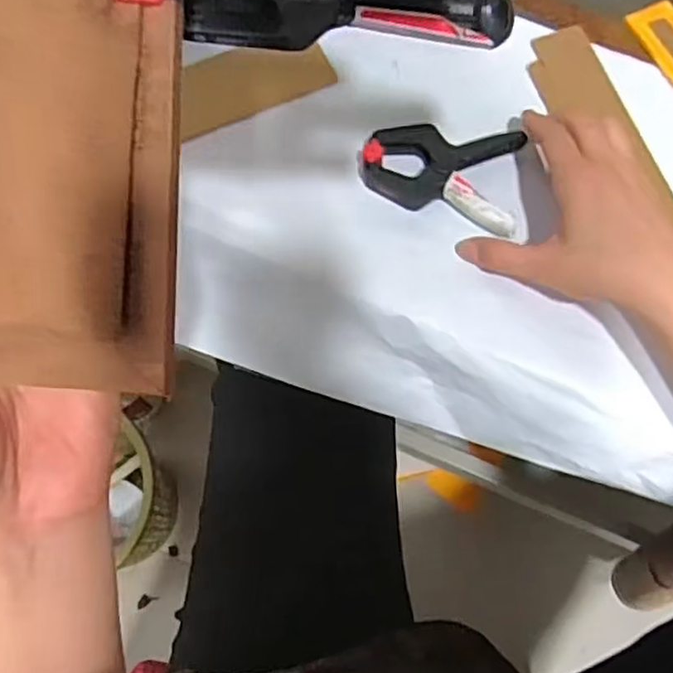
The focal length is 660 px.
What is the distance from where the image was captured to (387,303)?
0.43 metres

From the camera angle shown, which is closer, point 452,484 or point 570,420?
point 570,420

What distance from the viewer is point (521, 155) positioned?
466 millimetres

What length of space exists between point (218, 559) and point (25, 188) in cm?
40.9

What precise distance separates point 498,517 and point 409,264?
2.432ft

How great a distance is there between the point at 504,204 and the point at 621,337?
0.395 ft

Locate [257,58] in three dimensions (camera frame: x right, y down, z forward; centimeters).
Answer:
(-5.7, -20.5, 50.6)

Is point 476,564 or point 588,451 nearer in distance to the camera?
point 588,451

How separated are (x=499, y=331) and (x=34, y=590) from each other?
29.1cm

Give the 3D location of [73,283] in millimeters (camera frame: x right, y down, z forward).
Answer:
(-71, -14, 184)

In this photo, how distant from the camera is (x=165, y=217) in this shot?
0.20 m

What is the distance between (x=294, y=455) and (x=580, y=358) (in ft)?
0.90

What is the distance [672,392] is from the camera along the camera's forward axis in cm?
40.7

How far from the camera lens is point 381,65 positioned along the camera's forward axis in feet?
1.62

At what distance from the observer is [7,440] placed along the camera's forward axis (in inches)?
9.14

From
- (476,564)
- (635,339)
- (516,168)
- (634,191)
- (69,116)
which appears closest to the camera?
(69,116)

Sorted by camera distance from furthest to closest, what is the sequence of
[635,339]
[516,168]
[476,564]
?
[476,564]
[516,168]
[635,339]

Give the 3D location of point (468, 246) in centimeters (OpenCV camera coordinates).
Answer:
(8.8, -5.9, 43.4)

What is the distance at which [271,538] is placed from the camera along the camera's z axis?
1.860ft

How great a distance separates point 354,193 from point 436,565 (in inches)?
31.25

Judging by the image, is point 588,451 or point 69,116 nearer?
point 69,116

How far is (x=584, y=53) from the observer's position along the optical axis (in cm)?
49.5

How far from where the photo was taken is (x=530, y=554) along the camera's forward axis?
1.03m
